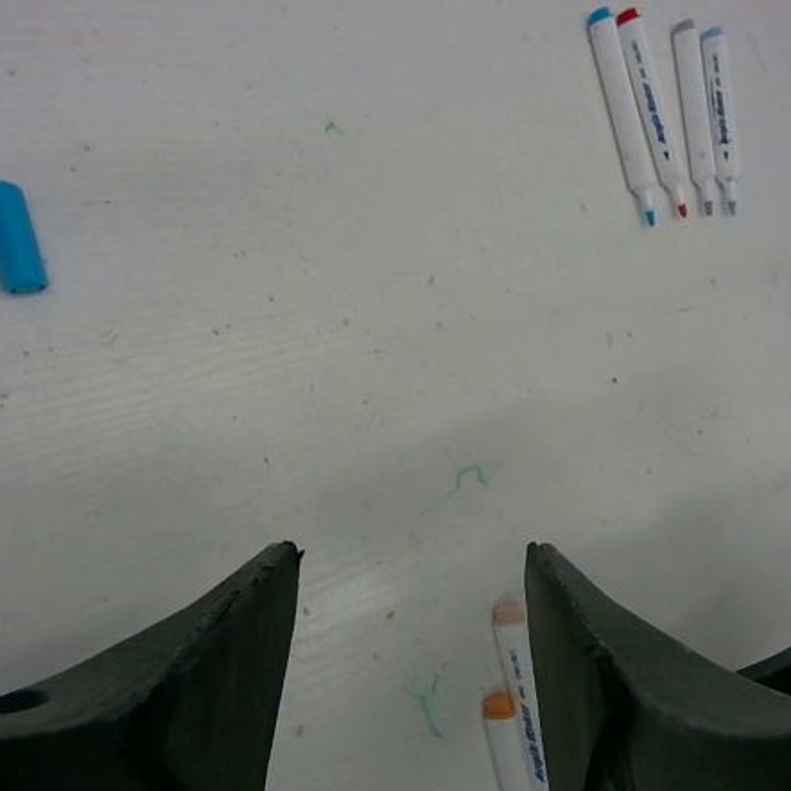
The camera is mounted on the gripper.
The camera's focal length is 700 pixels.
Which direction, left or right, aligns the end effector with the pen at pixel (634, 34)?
Right, no doubt.
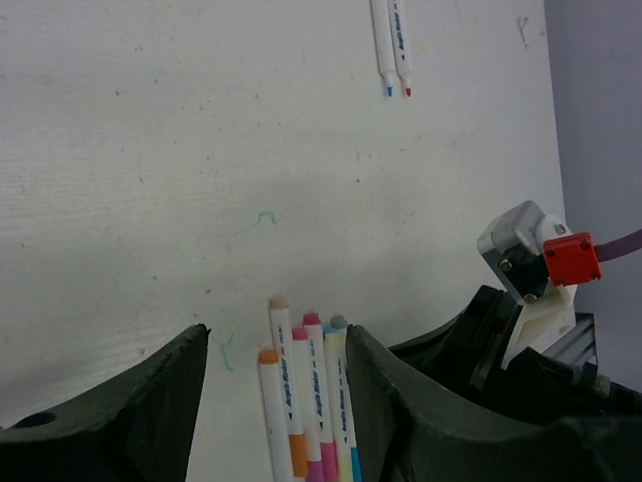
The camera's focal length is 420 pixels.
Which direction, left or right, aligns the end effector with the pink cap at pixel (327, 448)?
Right, no doubt.
